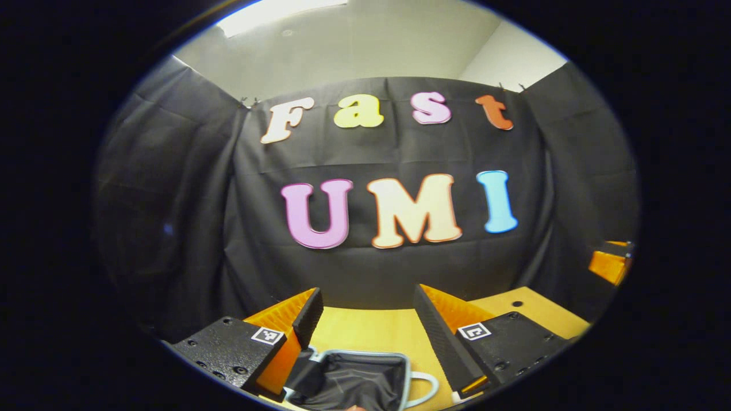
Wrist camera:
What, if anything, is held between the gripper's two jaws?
Nothing, they're open
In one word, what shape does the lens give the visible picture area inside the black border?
Oval
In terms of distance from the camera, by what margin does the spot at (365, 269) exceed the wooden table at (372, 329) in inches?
6.9 inches
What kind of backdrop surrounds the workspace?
Black fabric hangs around the workspace, with colourful letters on it.
